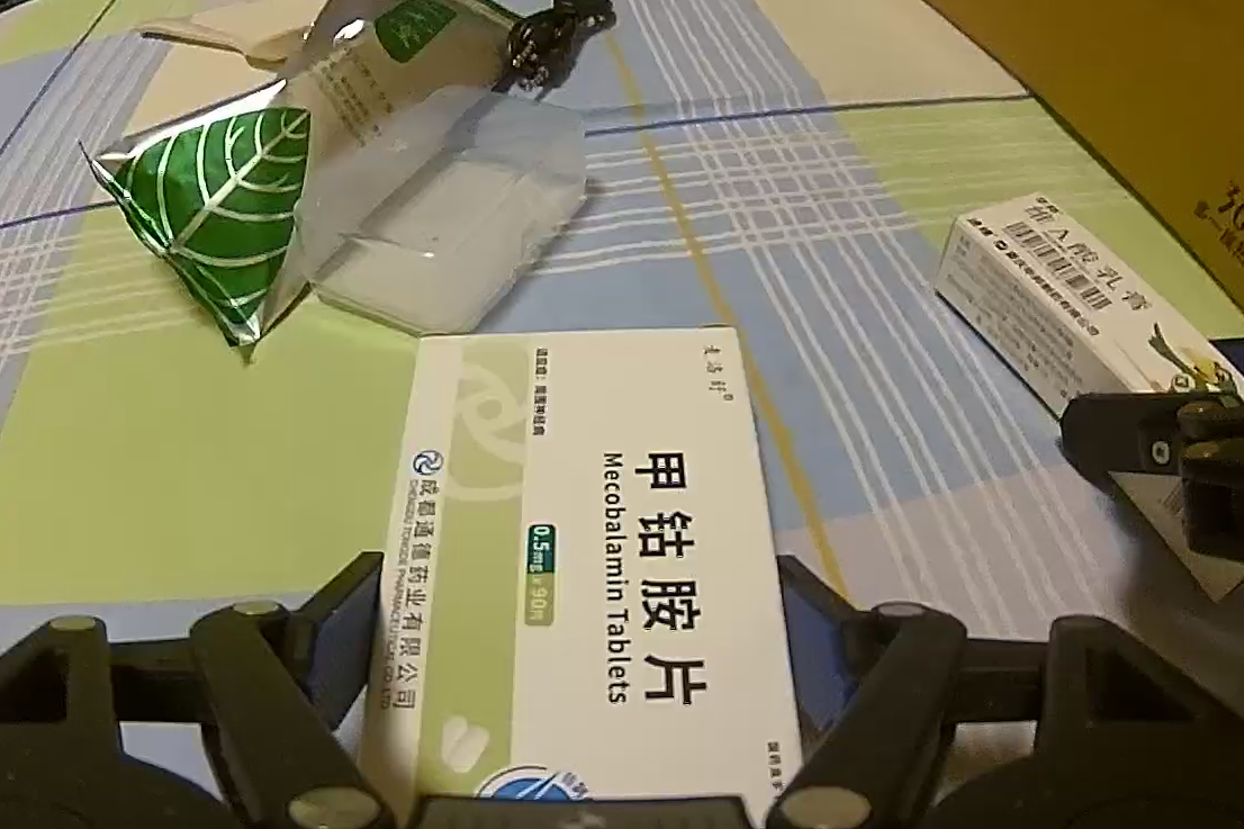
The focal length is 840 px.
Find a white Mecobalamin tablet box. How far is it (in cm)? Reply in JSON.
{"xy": [589, 504], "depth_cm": 15.0}
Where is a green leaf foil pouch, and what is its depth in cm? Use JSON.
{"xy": [218, 212], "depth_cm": 22.3}
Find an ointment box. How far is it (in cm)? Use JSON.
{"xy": [1051, 290], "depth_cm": 19.6}
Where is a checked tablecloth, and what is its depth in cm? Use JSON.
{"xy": [27, 481], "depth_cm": 19.7}
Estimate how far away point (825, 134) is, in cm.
29.6
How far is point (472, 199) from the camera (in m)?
0.272
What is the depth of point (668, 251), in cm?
25.2
